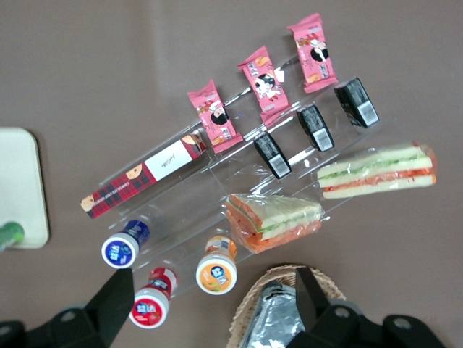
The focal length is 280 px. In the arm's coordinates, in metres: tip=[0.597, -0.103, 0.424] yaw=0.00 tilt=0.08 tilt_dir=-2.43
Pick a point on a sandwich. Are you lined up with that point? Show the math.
Sandwich: pixel (399, 167)
Where the gripper would land: (243, 162)
Gap right in the image: about 0.196 m
Gap up in the image: about 0.024 m
Image right, in the arm's axes = (cos(yaw), sin(yaw)) = (cos(0.00), sin(0.00)) = (1.000, 0.000)
Image up, in the arm's axes = (-sin(yaw), cos(yaw)) = (0.000, 1.000)
Move = gap right * image right + gap up * image up = 0.196 * (1.000, 0.000) + 0.024 * (0.000, 1.000) = (0.196, 0.024) m
Goal = tip + move = (0.597, -0.103) + (0.196, 0.024) = (0.793, -0.079) m
Length of the move = sqrt(0.196^2 + 0.024^2) = 0.197 m
Lined up (within 0.02 m)? 0.197 >= 0.02, so no
